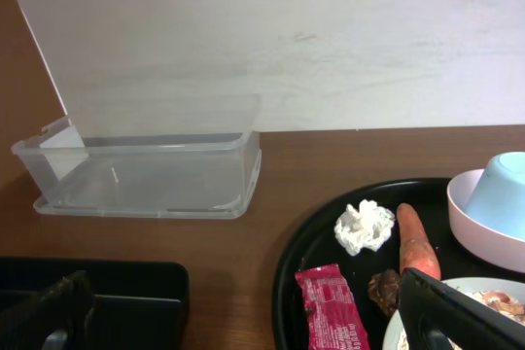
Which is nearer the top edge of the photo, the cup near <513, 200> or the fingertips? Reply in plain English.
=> The cup near <513, 200> is nearer the top of the photo than the fingertips.
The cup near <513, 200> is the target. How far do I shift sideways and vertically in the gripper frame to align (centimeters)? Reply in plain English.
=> The sideways and vertical offset from the gripper's axis to the cup near <513, 200> is 22.9cm right and 6.6cm down.
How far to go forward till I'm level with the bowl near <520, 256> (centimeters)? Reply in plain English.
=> The approach depth from the fingertips to the bowl near <520, 256> is about 13.9cm.
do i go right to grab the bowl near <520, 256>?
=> Yes.
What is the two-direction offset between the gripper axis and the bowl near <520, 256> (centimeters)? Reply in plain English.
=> The in-plane displacement from the gripper axis to the bowl near <520, 256> amounts to 23.3cm right and 10.7cm down.
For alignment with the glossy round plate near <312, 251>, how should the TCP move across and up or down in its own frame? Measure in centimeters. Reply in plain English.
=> To line the gripper up with the glossy round plate near <312, 251> in its own frame, it should move 6.7cm right and 14.2cm down.
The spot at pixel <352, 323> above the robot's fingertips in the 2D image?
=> No.
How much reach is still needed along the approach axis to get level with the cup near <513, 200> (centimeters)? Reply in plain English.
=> Counting only the direction the gripper points, the cup near <513, 200> is ahead of the jaw tips by 16.2cm.
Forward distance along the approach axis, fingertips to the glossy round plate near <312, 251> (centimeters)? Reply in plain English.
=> Depth-wise, along the approach, the glossy round plate near <312, 251> lies in front of the fingers by 18.9cm.
